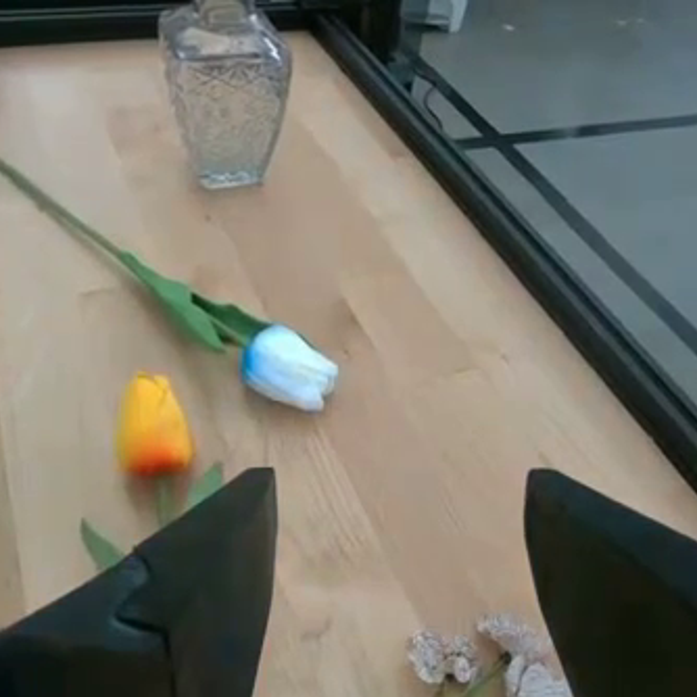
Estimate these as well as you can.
**Quick check: if the gripper pushes 8.2 centimetres straight ahead, do the fingertips stop short of the white tulip at (289, 366)? Write 1 for yes and 0 for no.**
1

**Is the white tulip at (289, 366) located left or right of the gripper in the camera view?**
left

